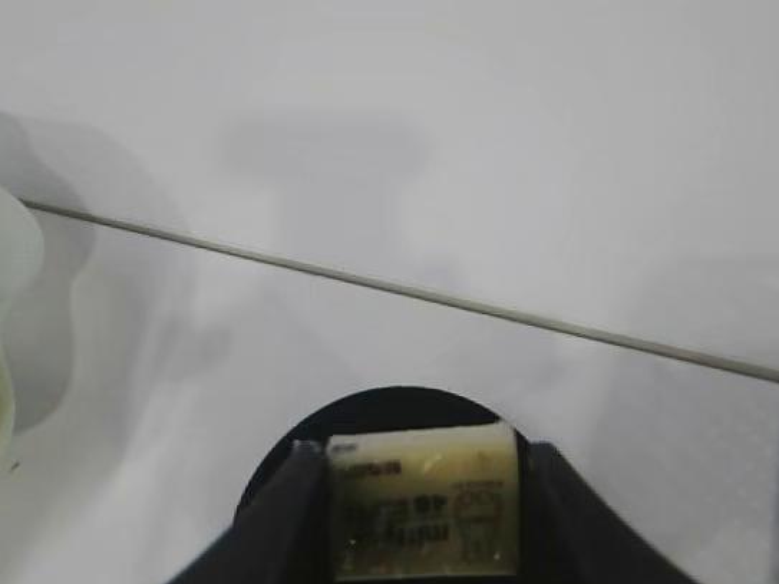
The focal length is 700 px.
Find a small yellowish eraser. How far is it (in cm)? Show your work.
Pixel: (426, 498)
Edge pixels: (420, 430), (430, 575)
Size in pixels = √((430 - 420)² + (575 - 430)²) = 145 px
Actual size ≈ 2.3 cm
Depth = focal length · actual size / size in pixels = 700 · 2.3 / 145 = 11.1 cm
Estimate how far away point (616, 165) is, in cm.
33.3
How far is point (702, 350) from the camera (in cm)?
29.6
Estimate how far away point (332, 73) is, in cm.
35.8
